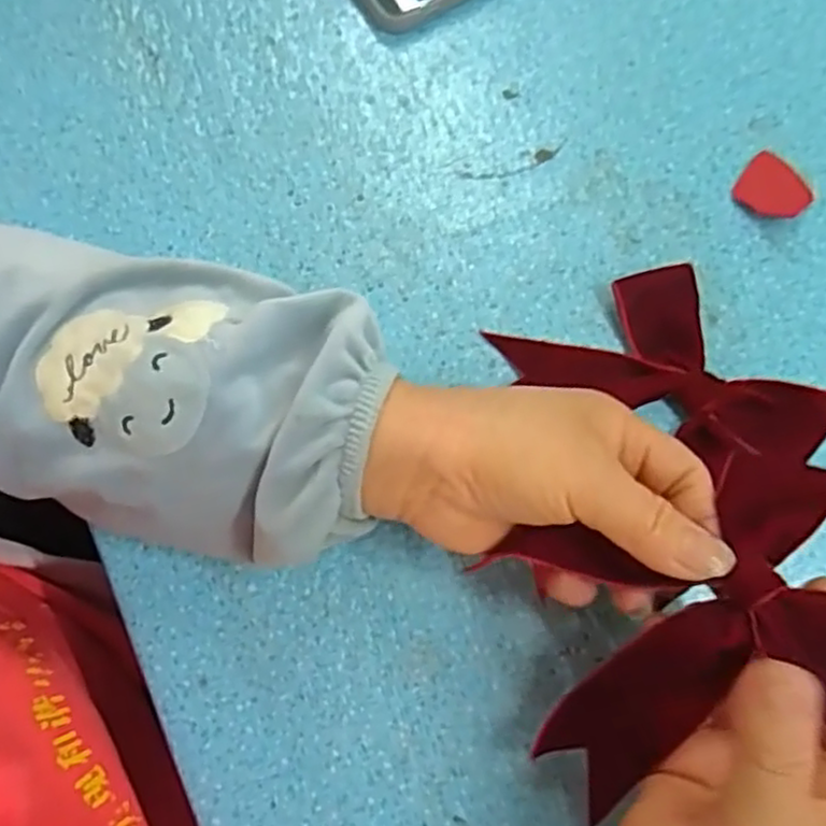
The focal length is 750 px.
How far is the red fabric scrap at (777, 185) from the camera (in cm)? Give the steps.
Edges: (742, 169), (802, 214)
Actual span ≈ 3.7 cm
Span in the image = √((802 - 742)² + (214 - 169)²) = 75 px
Distance from the camera = focal length × actual span / span in the image = 750 × 3.7 / 75 = 37.0 cm
